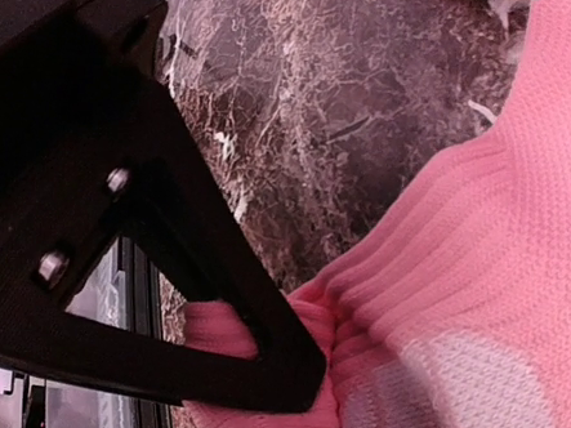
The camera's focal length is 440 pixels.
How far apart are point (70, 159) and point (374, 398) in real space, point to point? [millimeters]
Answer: 75 millimeters.
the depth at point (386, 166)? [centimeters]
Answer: 11.0 centimeters.
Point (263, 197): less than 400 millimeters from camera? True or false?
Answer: True.
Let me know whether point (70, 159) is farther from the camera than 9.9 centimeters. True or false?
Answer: False.
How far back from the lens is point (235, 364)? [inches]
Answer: 3.3 inches.
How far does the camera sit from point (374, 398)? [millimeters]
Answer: 84 millimeters.
